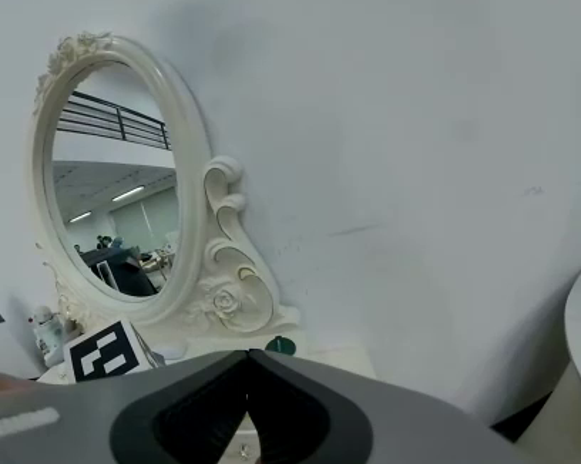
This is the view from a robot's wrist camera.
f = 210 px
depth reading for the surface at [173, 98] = 11 inches
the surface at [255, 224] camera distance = 15 inches
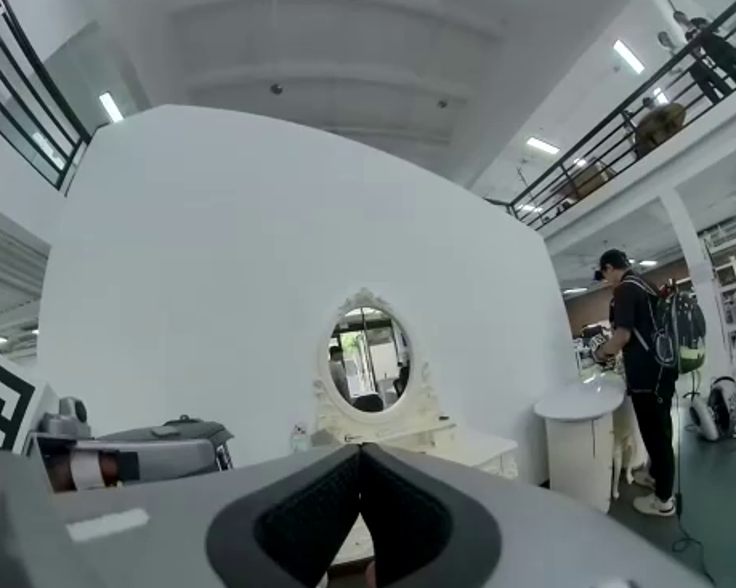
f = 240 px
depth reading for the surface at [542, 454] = 51 inches
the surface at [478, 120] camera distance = 158 inches
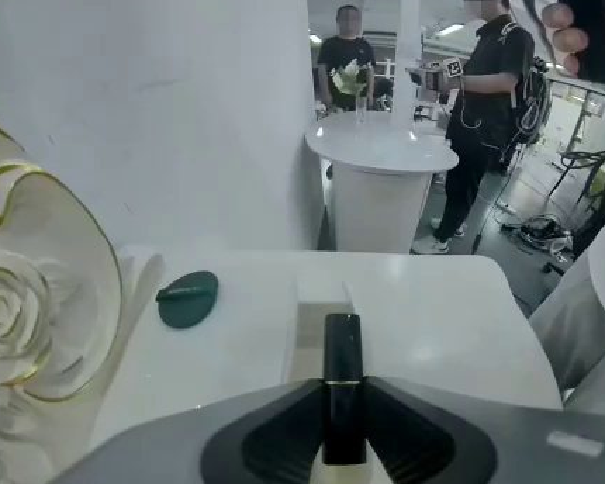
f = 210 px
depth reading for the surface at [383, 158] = 26 inches
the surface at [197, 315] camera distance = 6 inches
